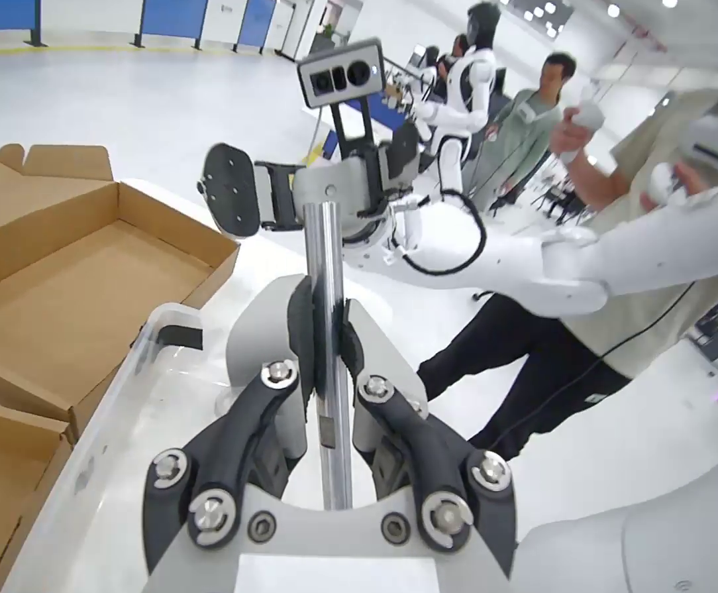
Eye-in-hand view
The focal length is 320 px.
Q1. Camera-to-point (604, 528) range?
A) 0.291 m B) 0.514 m C) 0.907 m
A1. A

Q2. Which would the camera see as farther away: point (95, 231) or the shiny metal rod at (324, 242)?
A) point (95, 231) B) the shiny metal rod at (324, 242)
A2. A

Q3. camera to point (462, 155) distance pls
A) 2.121 m B) 4.472 m
A3. A

